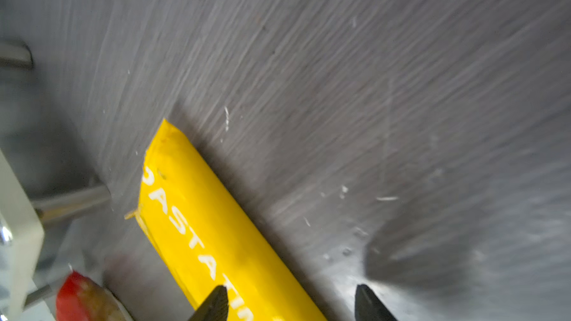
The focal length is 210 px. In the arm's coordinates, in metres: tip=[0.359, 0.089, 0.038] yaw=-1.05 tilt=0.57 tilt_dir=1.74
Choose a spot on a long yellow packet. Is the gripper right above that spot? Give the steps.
Long yellow packet: at (213, 249)
Where the gripper would land: (313, 261)
Offset right in the image ≈ -0.044 m
Offset up in the image ≈ 0.008 m
Image right, in the arm's axes = (cos(yaw), sin(yaw)) = (cos(-1.05), sin(-1.05)) = (0.498, -0.867)
Image up, in the arm's axes = (-sin(yaw), cos(yaw)) = (0.867, 0.498)
Move = offset right · image right + offset up · image up = -0.044 · (0.498, -0.867) + 0.008 · (0.867, 0.498) = (-0.015, 0.042) m
Target = tip + move = (0.359, 0.089) + (-0.015, 0.042) = (0.344, 0.131) m
Distance to move = √((-0.015)² + 0.042²) = 0.045 m
Lined up (within 0.02 m)? 0.045 ≥ 0.02, so no
